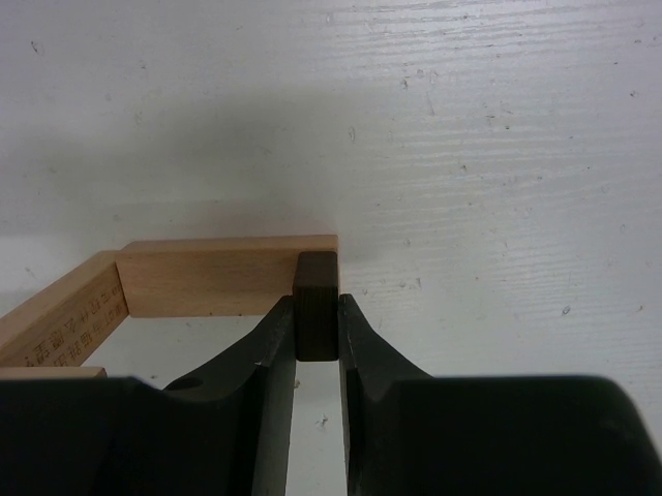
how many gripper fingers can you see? two
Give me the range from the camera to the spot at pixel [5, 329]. The spot at pixel [5, 329] sits about 11.8 cm away.
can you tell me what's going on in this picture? a black gripper has a dark block at its fingertips, next to some light wooden blocks on a whitish surface with a faint wood grain.
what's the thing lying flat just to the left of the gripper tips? a light wooden block
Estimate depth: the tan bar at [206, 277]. That's 16.3 cm.
